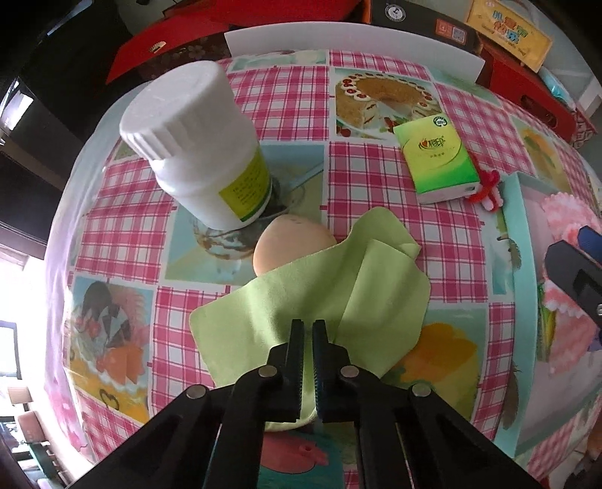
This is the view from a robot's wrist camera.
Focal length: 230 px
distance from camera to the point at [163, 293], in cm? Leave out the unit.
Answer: 14.6
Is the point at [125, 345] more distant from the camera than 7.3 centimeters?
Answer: Yes.
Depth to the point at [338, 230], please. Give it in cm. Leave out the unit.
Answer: 14.8
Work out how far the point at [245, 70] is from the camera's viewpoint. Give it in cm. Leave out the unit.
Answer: 19.1
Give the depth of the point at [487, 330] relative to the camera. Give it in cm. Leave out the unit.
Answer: 12.2
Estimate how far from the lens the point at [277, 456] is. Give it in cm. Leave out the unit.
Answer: 8.6
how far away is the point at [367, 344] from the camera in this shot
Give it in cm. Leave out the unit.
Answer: 12.3
